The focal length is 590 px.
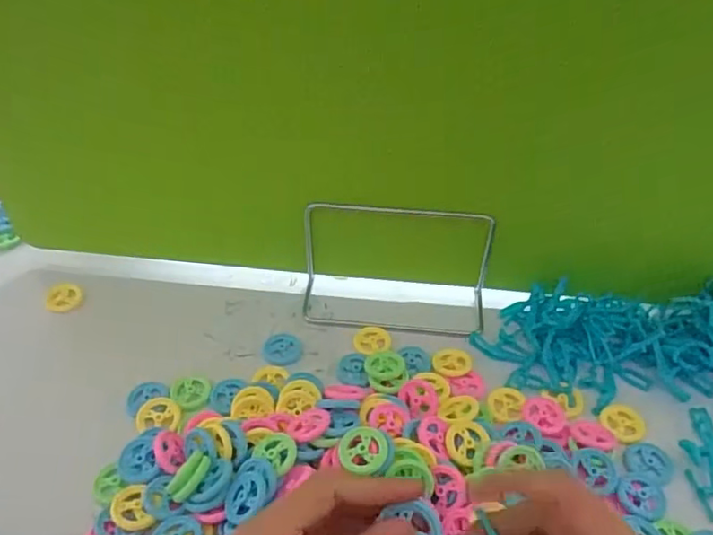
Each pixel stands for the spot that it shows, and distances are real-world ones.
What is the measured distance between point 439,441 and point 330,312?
15.3 centimetres

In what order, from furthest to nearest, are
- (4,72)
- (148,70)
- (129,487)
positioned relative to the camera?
(148,70) → (4,72) → (129,487)

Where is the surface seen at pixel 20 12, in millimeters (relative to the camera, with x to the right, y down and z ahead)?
(-246, -186, 429)

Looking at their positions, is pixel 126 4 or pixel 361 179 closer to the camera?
pixel 126 4

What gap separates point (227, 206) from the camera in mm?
552

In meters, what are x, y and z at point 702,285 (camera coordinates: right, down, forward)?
(0.266, 0.014, 0.461)

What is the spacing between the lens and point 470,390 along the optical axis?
0.435 metres

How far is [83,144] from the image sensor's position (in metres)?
0.484

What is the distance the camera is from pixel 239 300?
0.507 m

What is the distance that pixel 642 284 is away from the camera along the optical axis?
18.71 inches

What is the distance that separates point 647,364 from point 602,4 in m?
0.282

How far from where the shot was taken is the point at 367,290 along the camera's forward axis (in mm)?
522

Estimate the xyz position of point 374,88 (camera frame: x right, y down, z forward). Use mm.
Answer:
(17, -166, 551)

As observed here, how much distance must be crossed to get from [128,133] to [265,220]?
0.466 ft

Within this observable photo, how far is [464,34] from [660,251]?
0.248 meters

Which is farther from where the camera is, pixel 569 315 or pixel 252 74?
pixel 252 74

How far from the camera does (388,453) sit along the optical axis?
0.357m

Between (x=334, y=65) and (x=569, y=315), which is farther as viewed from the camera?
(x=334, y=65)

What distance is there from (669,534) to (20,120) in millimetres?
536

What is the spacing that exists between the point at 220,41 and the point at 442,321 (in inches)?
12.07

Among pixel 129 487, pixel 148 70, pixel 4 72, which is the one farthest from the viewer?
pixel 148 70

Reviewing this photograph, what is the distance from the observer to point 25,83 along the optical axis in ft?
1.464

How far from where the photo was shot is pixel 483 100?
0.534 m
